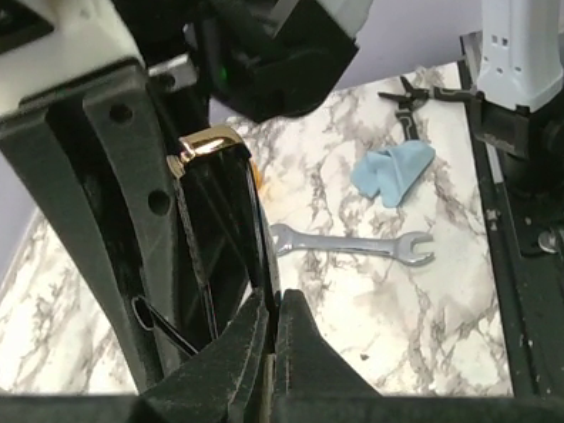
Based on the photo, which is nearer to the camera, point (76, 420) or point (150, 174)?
point (76, 420)

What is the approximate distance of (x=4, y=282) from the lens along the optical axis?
0.884 m

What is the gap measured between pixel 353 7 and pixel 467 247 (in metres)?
0.365

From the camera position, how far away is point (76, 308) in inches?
30.80

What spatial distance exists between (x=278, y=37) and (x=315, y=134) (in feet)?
1.751

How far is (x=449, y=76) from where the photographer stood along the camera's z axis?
79.7 centimetres

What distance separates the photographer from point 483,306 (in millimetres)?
556

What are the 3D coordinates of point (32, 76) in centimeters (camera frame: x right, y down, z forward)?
(-8.9, -4.8, 20.3)

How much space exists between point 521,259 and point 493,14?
253 millimetres

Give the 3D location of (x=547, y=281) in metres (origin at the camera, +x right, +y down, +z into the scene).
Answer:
(0.267, 0.070, 0.546)

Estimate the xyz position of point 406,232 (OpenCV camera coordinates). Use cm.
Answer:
(14.7, 2.5, 65.2)

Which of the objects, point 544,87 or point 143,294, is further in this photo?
point 544,87

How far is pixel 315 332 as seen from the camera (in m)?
0.110

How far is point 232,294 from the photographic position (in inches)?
9.23

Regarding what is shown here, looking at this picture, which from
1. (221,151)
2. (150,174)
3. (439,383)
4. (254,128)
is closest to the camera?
(221,151)

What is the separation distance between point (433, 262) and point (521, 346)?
0.134 m

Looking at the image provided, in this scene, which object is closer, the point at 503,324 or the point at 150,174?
the point at 150,174

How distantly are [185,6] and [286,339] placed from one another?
212mm

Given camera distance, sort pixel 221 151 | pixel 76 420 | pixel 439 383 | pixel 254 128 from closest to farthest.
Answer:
pixel 76 420, pixel 221 151, pixel 439 383, pixel 254 128

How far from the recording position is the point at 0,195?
0.927 meters

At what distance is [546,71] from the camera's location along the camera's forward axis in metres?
0.480

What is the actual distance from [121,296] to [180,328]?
0.023 metres

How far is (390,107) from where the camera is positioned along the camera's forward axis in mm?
801
